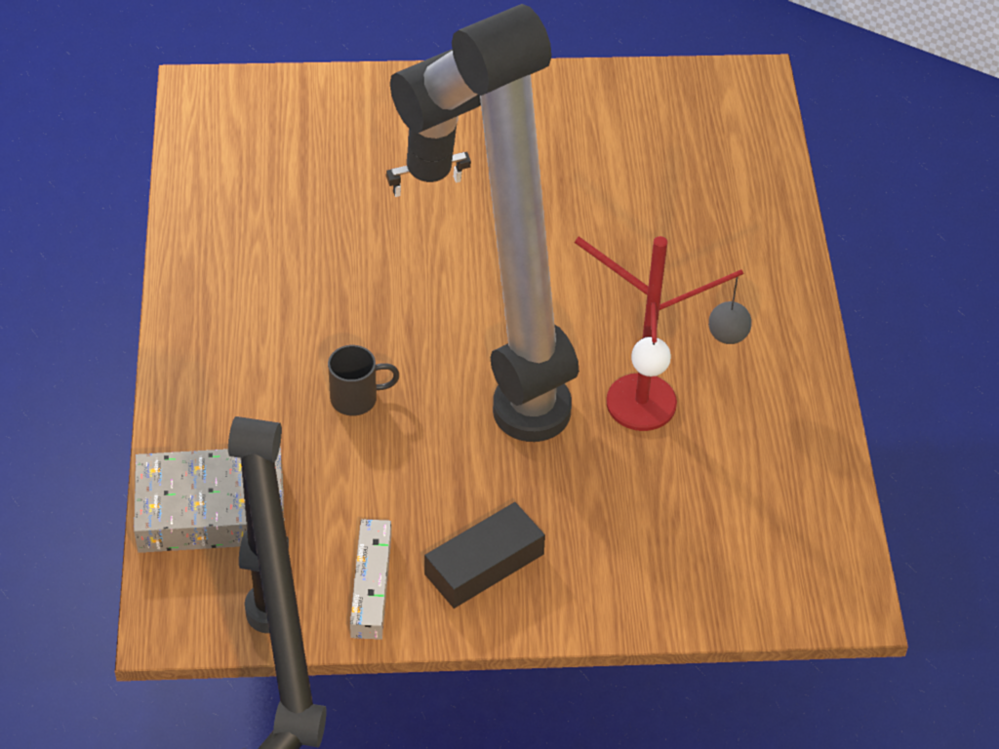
> Checking: how far is the spot at (419,229) from my camera right now?
3.59 m.
> What's the depth of the box at (371,579) in this frame?
3.10 m.
> Let me know the depth of the mug at (355,379).
3.27 m.
> How far off is the spot at (379,601) from whoever took this picture?
3.07 m.
> Guess how far the spot at (646,369) is from the lens.
3.09 m.
> Give me the range from the camera to the spot at (22,204).
4.65 m.
